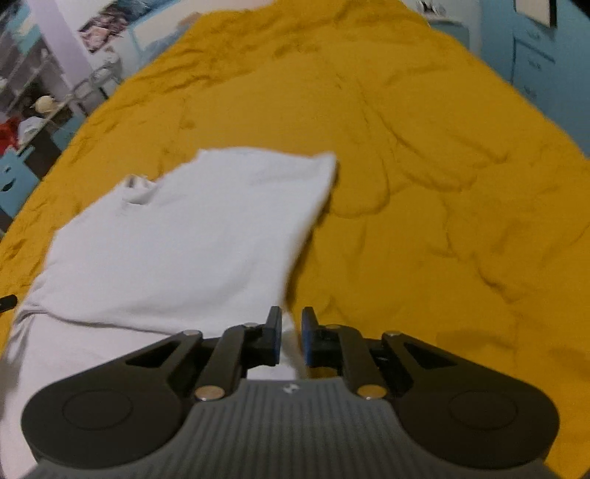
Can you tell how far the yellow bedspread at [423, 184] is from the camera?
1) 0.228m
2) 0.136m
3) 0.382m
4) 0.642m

1

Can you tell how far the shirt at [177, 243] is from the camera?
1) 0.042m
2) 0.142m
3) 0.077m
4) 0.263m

4

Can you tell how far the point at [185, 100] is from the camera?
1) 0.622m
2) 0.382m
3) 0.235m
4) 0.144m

1

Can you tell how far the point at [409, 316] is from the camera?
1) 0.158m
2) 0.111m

1

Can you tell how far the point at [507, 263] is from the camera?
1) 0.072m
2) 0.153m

2

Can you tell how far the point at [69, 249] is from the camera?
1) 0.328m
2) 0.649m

1

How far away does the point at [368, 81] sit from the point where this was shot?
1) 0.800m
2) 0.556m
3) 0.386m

3

